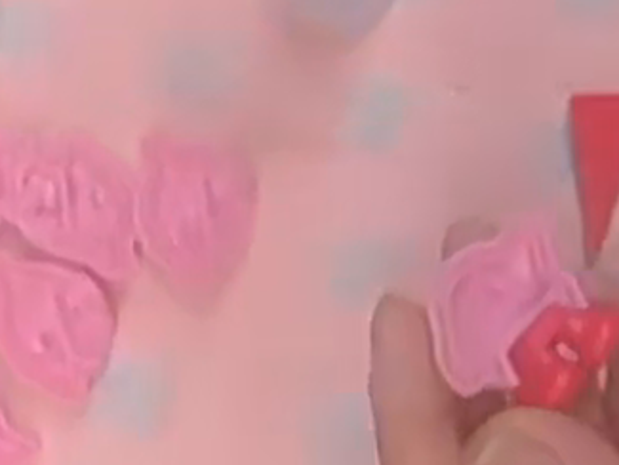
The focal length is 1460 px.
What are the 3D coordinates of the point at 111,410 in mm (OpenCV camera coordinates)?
(-46, 42, 355)

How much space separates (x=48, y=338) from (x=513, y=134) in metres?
0.121

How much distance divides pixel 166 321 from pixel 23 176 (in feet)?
0.157

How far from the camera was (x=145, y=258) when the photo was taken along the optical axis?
0.355m

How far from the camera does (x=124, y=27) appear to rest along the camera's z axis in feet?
1.230

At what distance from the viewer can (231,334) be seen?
0.352 meters

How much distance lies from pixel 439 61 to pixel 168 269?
8.3cm

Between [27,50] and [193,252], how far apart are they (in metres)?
0.069

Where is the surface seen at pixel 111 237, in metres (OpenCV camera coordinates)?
(-0.046, 0.001, 0.354)

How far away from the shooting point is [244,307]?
35.2cm

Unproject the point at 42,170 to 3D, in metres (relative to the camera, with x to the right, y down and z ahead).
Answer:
(-0.062, -0.015, 0.357)

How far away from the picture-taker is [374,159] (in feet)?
1.169

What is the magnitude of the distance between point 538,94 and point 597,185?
2.7 cm

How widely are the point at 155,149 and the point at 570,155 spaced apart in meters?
0.100

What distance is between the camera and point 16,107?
37.2 centimetres

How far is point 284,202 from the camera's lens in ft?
1.166

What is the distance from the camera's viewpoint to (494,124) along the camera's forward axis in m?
0.354

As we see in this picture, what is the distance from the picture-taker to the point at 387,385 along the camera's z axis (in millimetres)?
261
